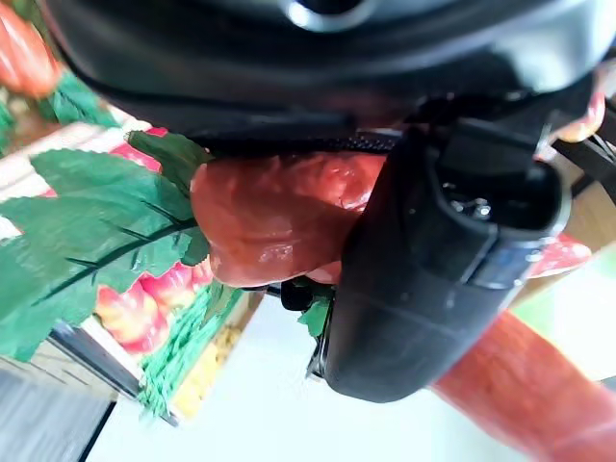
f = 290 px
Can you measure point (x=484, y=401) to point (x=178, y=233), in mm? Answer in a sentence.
The vector from point (x=484, y=401) to point (x=178, y=233) has a length of 111 millimeters.

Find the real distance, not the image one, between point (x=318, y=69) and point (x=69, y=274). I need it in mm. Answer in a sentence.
The distance from point (x=318, y=69) to point (x=69, y=274) is 88 millimeters.

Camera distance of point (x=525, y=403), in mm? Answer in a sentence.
The camera sees point (x=525, y=403) at a depth of 89 millimeters.

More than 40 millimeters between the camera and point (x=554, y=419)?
Yep.

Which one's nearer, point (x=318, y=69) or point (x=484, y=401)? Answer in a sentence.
Looking at point (x=318, y=69) and point (x=484, y=401), what sits nearer the lens is point (x=318, y=69).

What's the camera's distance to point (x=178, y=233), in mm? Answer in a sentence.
In camera coordinates, point (x=178, y=233) has a depth of 93 millimeters.

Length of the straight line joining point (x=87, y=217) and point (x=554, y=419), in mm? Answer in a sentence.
distance from point (x=87, y=217) to point (x=554, y=419) is roughly 151 millimeters

